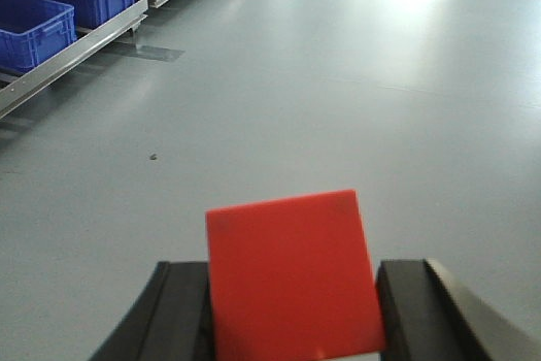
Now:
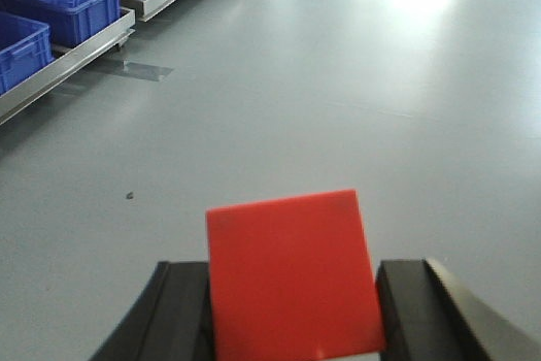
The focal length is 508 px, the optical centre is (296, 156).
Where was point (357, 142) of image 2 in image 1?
[357, 112]
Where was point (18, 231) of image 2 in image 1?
[53, 188]
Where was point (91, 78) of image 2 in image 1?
[108, 59]
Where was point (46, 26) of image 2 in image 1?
[71, 7]
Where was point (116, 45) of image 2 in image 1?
[130, 30]
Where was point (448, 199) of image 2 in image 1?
[441, 157]
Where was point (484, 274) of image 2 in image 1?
[473, 217]
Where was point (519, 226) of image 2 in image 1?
[504, 178]
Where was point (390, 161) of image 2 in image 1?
[387, 127]
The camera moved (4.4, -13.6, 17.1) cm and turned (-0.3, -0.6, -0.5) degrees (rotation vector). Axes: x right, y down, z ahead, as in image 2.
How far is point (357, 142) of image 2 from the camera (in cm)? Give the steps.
Same point in image 1: (357, 112)
Lens distortion: small
Without the rotation = (357, 112) rotated by (0.3, 0.6, 0.5) degrees = (363, 110)
Parallax in y = 110 - 142 = -32 px
Pixels from centre = 110 - 156 = -46 px
Depth = (focal length × move down - pixels from centre × move ahead) / parallax = (508 × (-13.6) - (-46) × 17.1) / (-32) = (-6908.8 - (-786.6)) / (-32) = -6122.2 / (-32) = 191.3 cm
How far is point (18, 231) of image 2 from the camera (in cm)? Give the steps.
Same point in image 1: (53, 188)
Lens distortion: small
Without the rotation = (53, 188) rotated by (0.3, 0.6, 0.5) degrees = (59, 183)
Parallax in y = 183 - 231 = -48 px
Pixels from centre = 183 - 156 = 27 px
Depth = (focal length × move down - pixels from centre × move ahead) / parallax = (508 × (-13.6) - 27 × 17.1) / (-48) = (-6908.8 - 461.7) / (-48) = -7370.5 / (-48) = 153.6 cm
